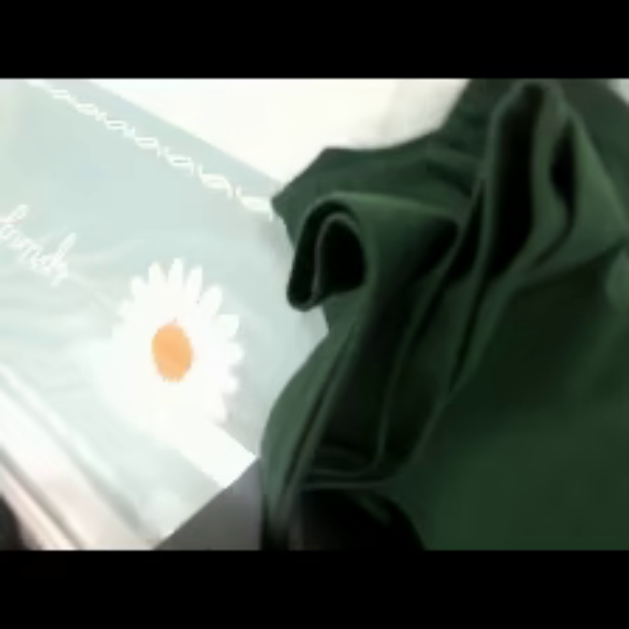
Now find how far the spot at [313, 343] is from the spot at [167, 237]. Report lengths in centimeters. 13.9
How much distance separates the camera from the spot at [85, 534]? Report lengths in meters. 0.517
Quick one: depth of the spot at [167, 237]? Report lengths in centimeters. 44.1
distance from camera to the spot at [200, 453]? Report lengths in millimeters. 437
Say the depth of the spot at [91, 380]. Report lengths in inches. 19.8
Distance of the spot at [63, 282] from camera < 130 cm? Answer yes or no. Yes.
